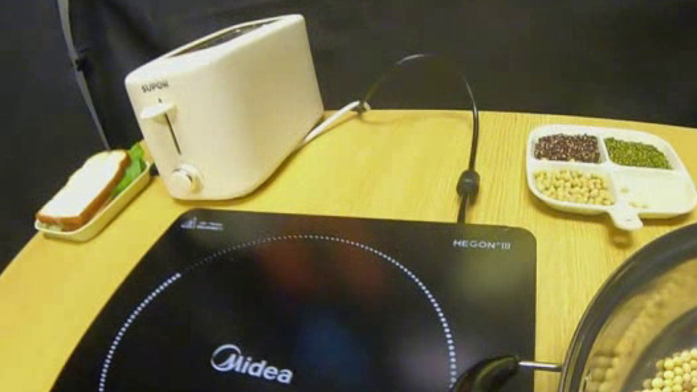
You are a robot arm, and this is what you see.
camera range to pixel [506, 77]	21.7 in
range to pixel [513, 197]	13.2 in
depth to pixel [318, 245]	10.4 in
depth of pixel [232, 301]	9.2 in
